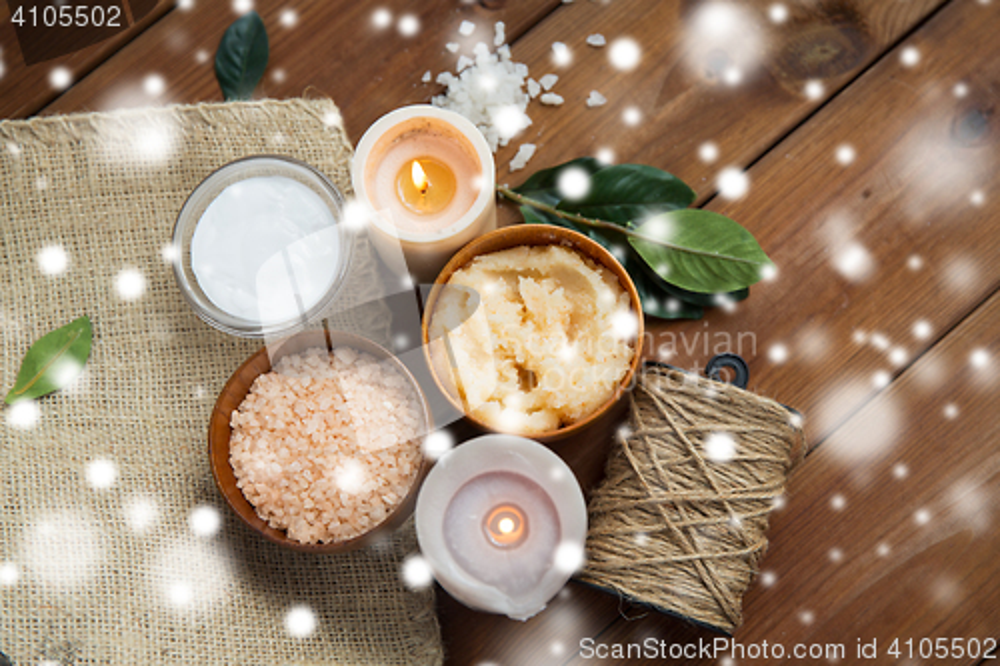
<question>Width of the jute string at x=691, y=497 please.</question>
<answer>That'd be about 7.3 centimetres.</answer>
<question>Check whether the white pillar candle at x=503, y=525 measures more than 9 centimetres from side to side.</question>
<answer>no</answer>
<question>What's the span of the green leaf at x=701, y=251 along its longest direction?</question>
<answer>I'd guess 6.8 centimetres.</answer>
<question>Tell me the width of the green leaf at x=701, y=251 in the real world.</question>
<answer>My estimate is 3.7 centimetres.</answer>
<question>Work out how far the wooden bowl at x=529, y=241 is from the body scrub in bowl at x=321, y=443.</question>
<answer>They're about 12.7 centimetres apart.</answer>
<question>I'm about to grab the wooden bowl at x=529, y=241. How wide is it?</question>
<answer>That'd be about 9.5 centimetres.</answer>
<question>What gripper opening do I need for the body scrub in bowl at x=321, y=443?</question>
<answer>The body scrub in bowl at x=321, y=443: about 9.4 centimetres.</answer>
